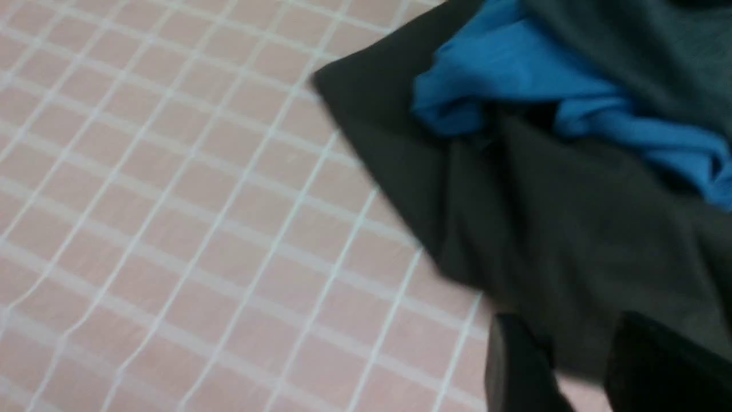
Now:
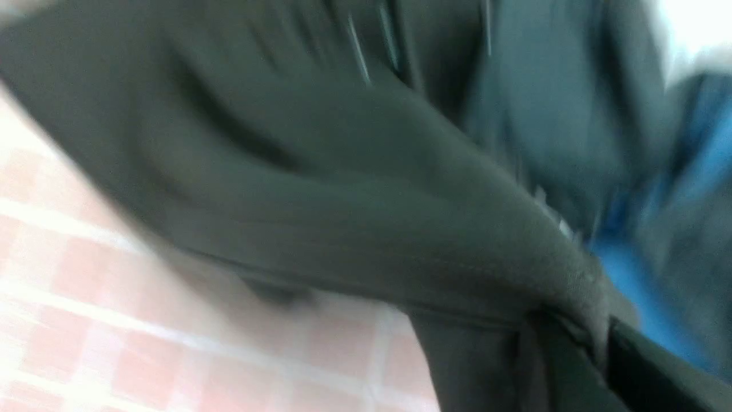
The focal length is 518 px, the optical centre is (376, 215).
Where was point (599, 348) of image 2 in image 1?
on the gripper
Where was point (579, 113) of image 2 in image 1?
out of view
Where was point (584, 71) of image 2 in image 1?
out of view
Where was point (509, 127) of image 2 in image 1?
out of view
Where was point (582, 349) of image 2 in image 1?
on the gripper
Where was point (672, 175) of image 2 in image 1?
out of view
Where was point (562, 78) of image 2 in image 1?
out of view
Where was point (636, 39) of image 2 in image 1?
out of view
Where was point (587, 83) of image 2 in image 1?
out of view
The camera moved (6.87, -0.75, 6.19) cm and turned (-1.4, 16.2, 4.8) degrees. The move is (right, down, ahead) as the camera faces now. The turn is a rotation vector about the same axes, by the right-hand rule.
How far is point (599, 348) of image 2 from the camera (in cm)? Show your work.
Match in image 1: it moves with the camera, so can't triangulate
Depth by eye ≈ 9.5 cm
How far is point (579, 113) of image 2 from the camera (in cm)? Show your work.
Match in image 1: out of view, so can't triangulate
Depth by eye ≈ 31.5 cm
